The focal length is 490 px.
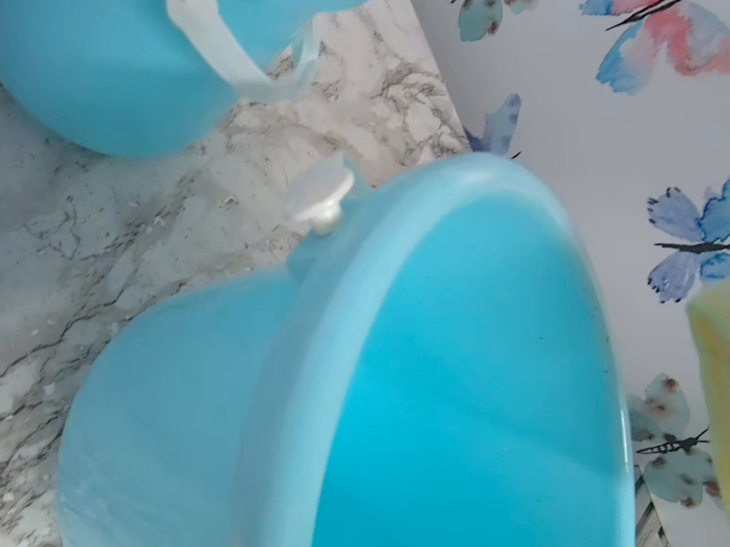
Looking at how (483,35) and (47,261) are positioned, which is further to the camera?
(483,35)

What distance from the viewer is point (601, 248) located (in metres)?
0.623

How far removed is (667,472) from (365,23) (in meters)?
0.574

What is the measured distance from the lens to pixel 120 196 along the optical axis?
11.51 inches

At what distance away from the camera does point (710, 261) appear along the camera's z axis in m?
0.579

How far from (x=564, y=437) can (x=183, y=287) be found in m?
0.224

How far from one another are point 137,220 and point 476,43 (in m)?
0.493

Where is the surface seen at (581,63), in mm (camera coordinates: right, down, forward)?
(214, -203, 595)

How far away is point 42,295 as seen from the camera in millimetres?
243

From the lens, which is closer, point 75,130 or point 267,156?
point 75,130

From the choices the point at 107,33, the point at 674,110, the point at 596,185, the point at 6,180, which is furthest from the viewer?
the point at 596,185

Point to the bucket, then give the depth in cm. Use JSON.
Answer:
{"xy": [459, 437], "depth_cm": 22.6}

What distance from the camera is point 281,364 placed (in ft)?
0.288

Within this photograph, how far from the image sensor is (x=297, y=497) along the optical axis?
0.254ft

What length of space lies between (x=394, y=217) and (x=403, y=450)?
0.496 ft

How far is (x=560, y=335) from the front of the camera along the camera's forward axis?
209 mm

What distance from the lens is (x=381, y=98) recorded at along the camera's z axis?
0.514 m

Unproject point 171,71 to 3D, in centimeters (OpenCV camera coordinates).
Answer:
(-9.2, -8.9, 22.3)
